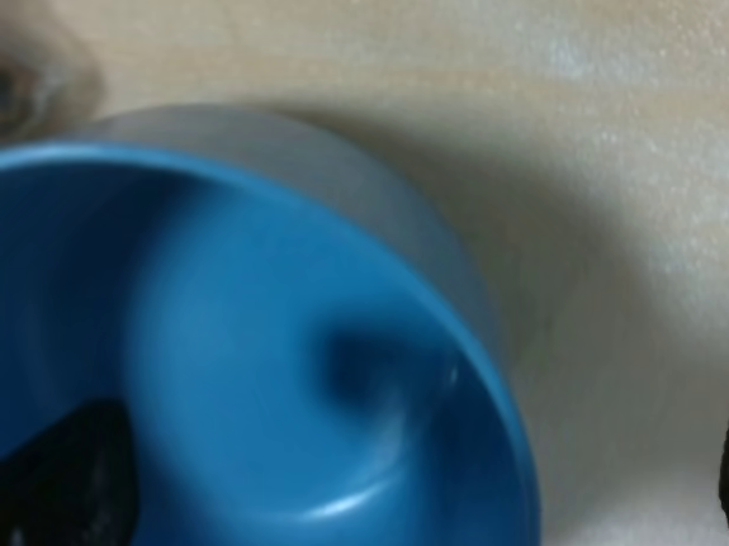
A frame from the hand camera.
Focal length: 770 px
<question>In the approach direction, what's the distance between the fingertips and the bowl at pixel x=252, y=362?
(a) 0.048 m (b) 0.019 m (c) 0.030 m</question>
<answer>(a)</answer>
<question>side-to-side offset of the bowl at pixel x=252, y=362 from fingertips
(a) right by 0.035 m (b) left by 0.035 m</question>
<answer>(b)</answer>
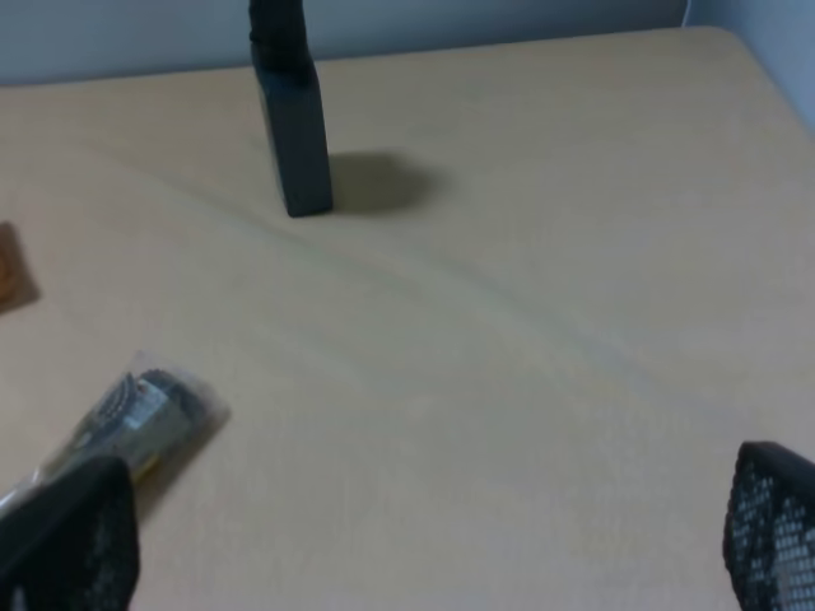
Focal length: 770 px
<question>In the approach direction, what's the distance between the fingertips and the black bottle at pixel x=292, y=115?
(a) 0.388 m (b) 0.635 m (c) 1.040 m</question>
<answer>(a)</answer>
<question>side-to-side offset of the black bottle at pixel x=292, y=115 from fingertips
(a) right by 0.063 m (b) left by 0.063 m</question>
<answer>(b)</answer>
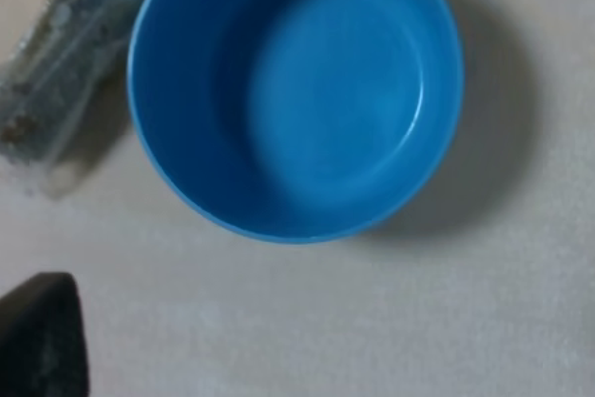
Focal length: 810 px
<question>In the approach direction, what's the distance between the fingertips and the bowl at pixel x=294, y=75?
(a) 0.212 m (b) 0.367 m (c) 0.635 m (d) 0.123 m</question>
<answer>(a)</answer>
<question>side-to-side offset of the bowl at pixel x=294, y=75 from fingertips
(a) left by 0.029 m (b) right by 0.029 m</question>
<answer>(a)</answer>
